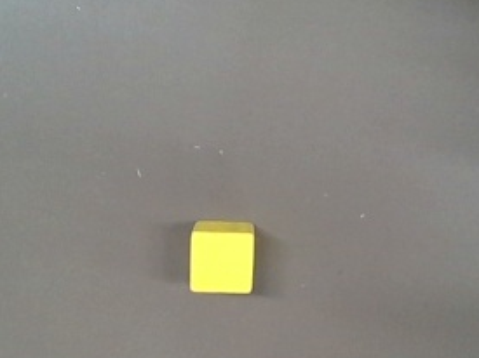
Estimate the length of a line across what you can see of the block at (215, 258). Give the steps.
Real span ≈ 5.3 cm
Edges: (188, 258), (256, 258)
Span in pixels = 256 - 188 = 68 px
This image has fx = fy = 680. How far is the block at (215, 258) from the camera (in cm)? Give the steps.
Distance from the camera = focal length * real span / span in pixels = 680 * 5.3 / 68 = 53.0 cm
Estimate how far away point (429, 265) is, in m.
0.58
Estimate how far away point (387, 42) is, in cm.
54.8
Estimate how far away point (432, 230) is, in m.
0.57
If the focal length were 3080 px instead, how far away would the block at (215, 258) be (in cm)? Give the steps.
Distance from the camera = focal length * real span / span in pixels = 3080 * 5.3 / 68 = 240.1 cm
